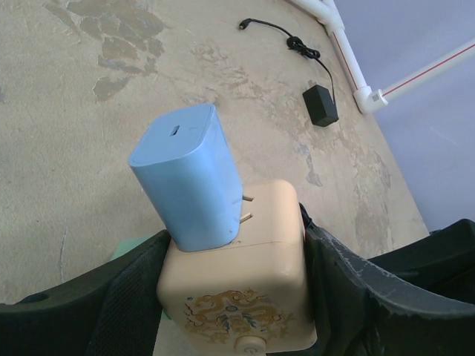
Sanity check: how long is the blue charger really in cm? Just the number.
5.3

Guess how far the beige cube socket is from the lens. Report lengths in cm. Just the number.
10.7

